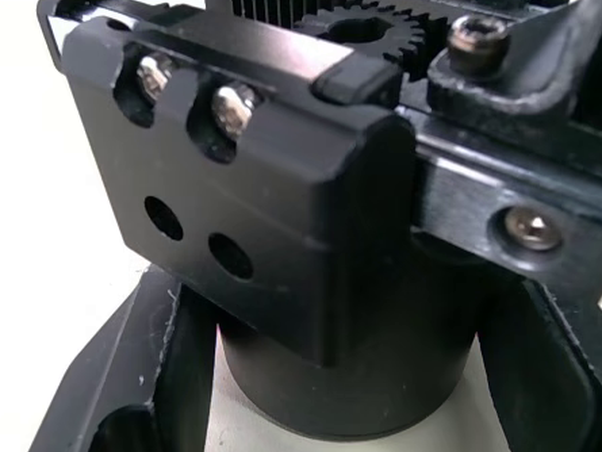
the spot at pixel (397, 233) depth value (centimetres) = 5.3
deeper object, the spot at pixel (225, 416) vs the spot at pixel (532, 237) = spot at pixel (225, 416)
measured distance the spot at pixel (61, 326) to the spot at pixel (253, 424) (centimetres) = 4.4
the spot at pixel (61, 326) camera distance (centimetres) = 10.6
